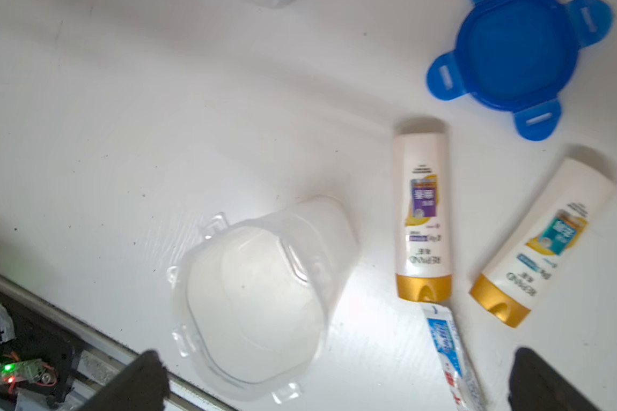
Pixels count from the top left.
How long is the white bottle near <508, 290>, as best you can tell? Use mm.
119
